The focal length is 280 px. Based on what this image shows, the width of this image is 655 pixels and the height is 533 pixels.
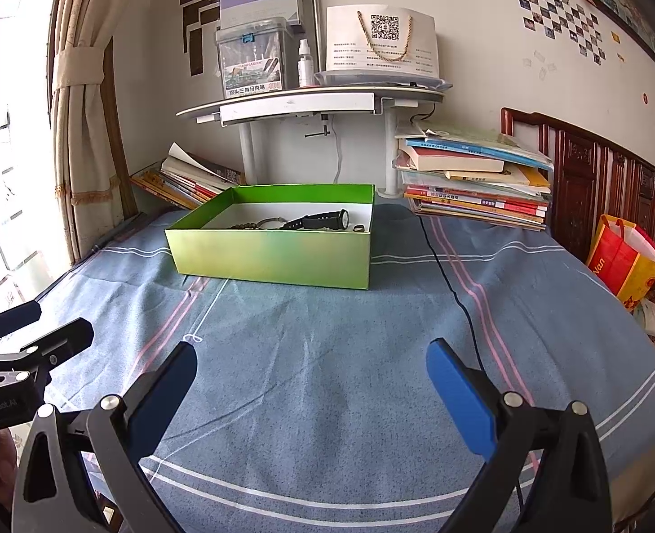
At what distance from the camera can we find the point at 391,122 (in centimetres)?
54.8

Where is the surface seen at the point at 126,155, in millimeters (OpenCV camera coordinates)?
(-504, -281, 520)

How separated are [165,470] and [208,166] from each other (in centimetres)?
70.7

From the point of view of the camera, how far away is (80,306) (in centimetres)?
30.0

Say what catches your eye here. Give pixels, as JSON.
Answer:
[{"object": "bag", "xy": [623, 264]}]

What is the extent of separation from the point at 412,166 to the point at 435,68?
0.255m

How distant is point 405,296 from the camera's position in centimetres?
31.0

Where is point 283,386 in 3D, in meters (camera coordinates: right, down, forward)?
(-0.036, 0.100, 0.213)

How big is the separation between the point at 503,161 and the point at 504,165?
40mm

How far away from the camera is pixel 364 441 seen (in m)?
0.168

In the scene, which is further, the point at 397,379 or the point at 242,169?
the point at 242,169

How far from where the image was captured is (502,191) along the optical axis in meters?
0.425

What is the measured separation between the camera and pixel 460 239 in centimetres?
41.9

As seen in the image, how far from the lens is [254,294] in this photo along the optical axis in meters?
0.326

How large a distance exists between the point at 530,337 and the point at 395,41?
0.562 m

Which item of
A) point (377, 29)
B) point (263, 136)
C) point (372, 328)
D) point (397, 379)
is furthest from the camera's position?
point (263, 136)

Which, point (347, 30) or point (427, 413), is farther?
point (347, 30)

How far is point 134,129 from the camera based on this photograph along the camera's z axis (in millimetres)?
531
